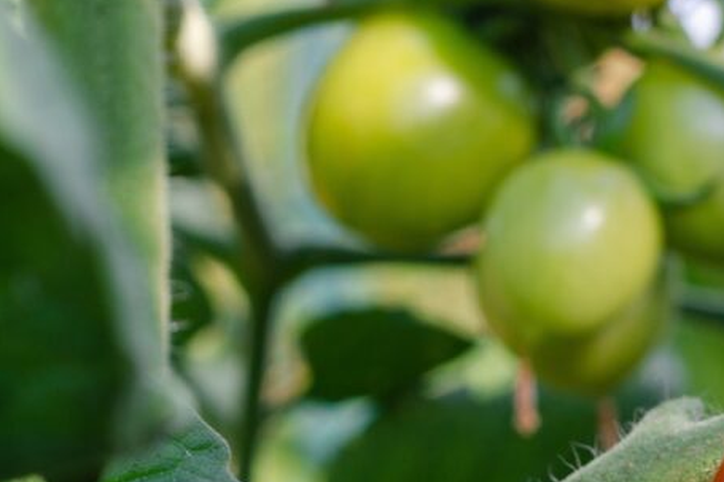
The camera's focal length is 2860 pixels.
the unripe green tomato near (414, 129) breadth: 26 mm.
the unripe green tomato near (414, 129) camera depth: 325 mm.
